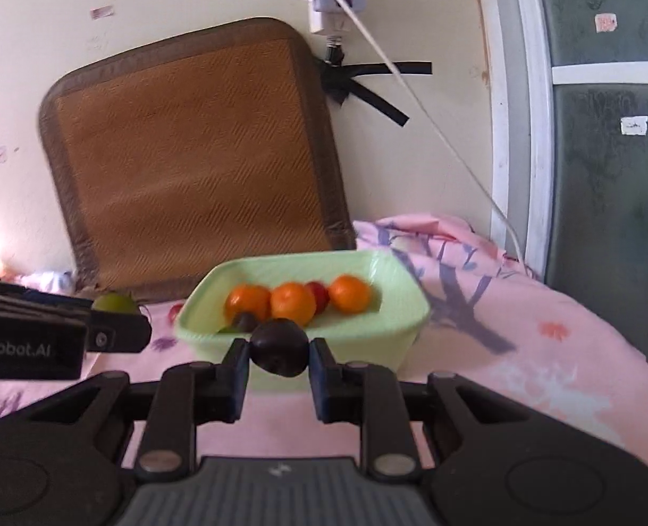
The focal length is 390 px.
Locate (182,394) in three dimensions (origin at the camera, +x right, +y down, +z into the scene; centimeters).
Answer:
(-3.0, 2.8, 7.8)

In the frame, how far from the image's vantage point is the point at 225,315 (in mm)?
326

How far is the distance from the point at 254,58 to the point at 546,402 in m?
0.465

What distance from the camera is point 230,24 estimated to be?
0.422m

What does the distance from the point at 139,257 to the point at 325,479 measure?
0.495 m

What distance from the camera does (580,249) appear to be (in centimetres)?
43.6

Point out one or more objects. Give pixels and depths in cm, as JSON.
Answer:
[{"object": "dark fruit", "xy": [279, 347], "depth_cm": 13.0}, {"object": "woven mat", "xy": [196, 169], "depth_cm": 46.5}]

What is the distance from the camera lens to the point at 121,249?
1.568ft

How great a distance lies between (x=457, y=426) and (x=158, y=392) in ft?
0.203

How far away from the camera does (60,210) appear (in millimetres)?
454

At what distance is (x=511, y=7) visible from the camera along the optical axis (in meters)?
0.439

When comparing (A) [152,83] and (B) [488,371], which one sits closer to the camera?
(B) [488,371]

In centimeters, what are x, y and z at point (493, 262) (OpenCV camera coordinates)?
(21.4, 0.0, 46.7)

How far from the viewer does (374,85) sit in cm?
49.5

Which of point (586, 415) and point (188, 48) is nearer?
point (586, 415)

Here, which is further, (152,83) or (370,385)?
(152,83)

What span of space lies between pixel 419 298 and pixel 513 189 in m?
0.366

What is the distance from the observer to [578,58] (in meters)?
0.351
